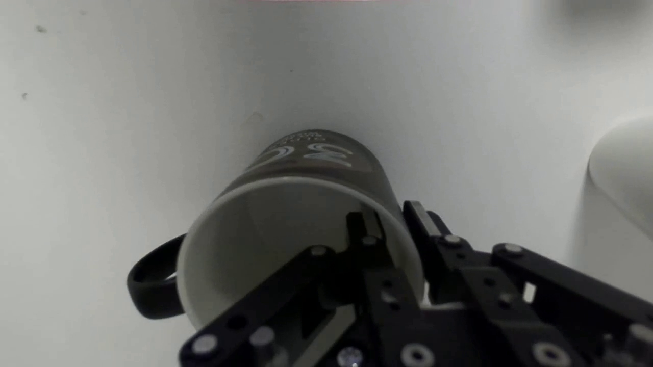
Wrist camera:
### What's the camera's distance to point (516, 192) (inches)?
7.9 in

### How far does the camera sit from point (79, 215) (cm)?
22.6 cm

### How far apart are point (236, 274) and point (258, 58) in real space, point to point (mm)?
114 mm

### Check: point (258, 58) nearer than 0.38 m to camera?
Yep

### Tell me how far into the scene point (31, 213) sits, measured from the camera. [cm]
22.8 cm

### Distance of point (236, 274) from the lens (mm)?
177 mm

